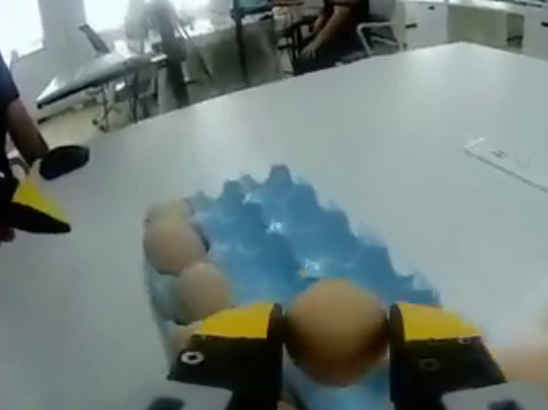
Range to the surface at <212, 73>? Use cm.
196.6 cm
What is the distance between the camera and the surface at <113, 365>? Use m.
0.208 m
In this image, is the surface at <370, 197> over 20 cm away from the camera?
Yes
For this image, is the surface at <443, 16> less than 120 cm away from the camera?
No
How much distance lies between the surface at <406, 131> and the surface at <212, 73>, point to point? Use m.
1.788 m
